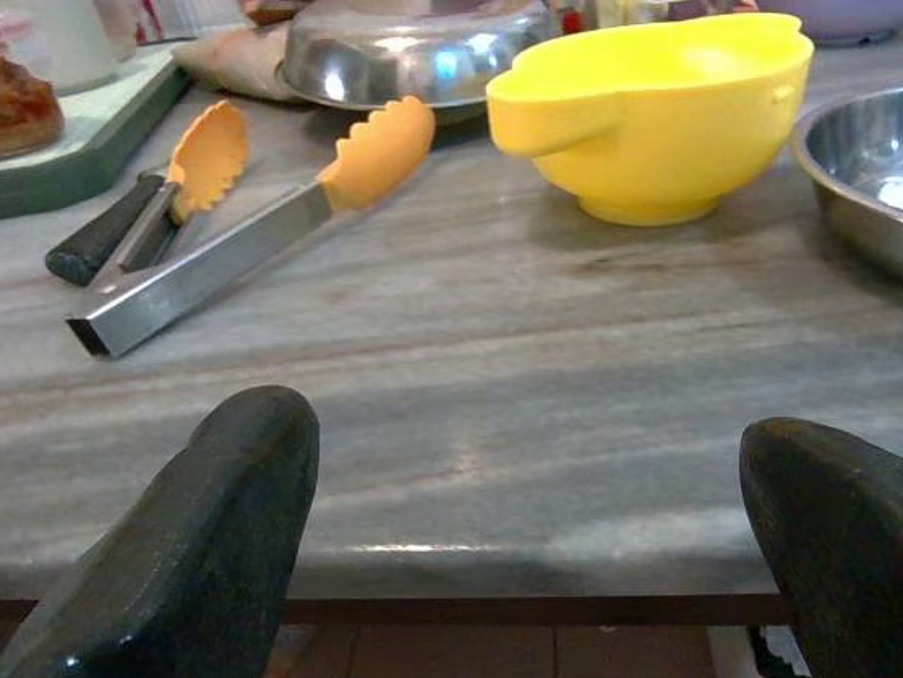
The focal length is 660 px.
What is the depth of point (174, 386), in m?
0.194
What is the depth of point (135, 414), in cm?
18.5
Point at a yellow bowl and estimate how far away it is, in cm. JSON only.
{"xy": [657, 115], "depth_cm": 20.7}
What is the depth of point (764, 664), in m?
0.669
